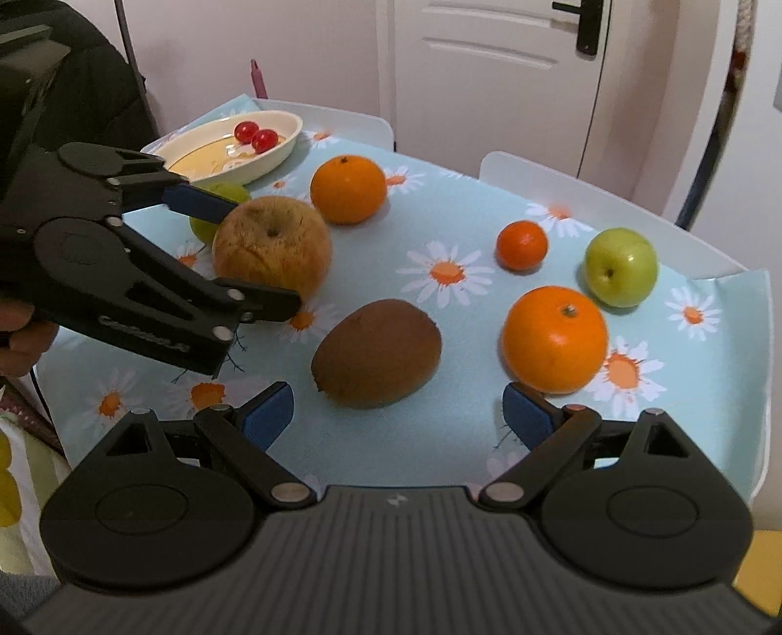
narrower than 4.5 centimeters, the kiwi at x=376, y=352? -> No.
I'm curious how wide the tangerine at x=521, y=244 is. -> 3.5 centimeters.
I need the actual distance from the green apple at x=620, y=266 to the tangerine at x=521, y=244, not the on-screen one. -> 6.9 centimeters.
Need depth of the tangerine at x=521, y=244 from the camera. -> 23.2 centimeters.
